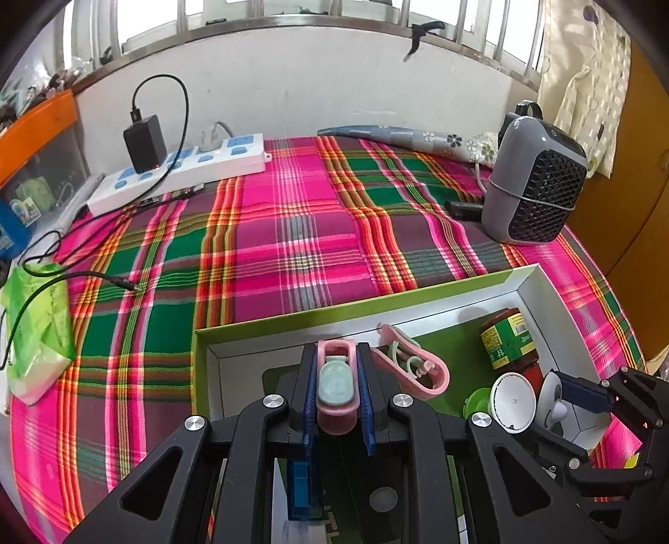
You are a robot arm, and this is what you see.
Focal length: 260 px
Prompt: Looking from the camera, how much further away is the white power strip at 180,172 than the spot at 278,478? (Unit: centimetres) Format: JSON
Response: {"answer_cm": 13.4}

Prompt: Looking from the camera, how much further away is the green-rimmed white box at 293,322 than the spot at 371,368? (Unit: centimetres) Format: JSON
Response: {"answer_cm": 2.8}

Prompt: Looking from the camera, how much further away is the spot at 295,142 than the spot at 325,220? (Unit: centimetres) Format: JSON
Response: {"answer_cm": 11.8}

